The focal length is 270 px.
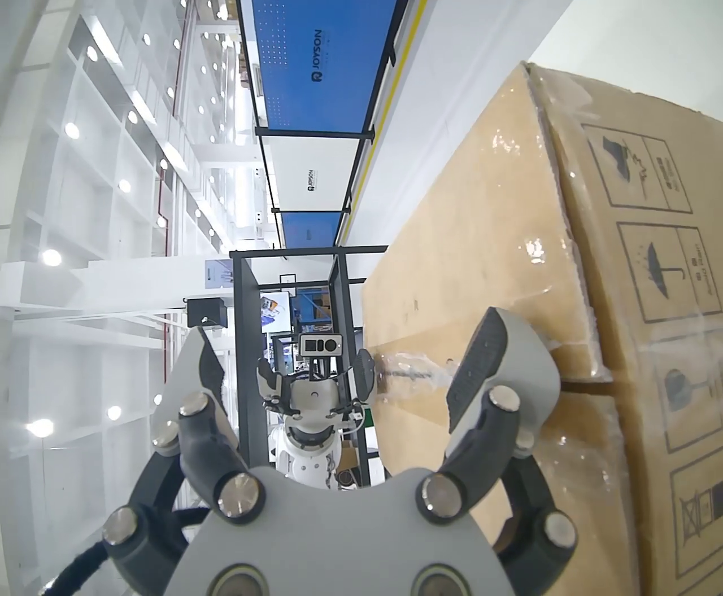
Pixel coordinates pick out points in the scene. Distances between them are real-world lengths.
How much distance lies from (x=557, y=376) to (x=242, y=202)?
603.3 centimetres

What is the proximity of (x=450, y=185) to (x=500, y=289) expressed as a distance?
69mm

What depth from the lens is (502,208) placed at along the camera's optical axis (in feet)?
0.369

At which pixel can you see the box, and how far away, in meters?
(480,253), 0.129 meters

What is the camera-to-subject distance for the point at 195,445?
0.069 m

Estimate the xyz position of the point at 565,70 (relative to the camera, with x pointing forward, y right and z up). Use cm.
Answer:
(22.5, 19.4, 20.7)

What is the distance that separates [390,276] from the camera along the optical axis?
0.265m

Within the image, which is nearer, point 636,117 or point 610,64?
point 636,117

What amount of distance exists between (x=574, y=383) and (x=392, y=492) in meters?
0.074

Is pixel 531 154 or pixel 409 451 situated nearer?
pixel 531 154

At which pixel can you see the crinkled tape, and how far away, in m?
(411, 368), 0.223 m

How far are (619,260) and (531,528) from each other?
7.9 cm

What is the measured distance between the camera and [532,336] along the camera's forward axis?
85mm

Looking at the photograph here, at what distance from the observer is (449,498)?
2.13 inches

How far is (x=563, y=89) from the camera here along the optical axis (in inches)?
3.67

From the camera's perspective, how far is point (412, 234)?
0.209m

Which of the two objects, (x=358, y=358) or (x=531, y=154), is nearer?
(x=531, y=154)

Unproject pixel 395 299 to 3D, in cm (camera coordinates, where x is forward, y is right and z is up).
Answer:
(25.2, 3.8, -0.5)

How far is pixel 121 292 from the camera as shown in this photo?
135.15 inches
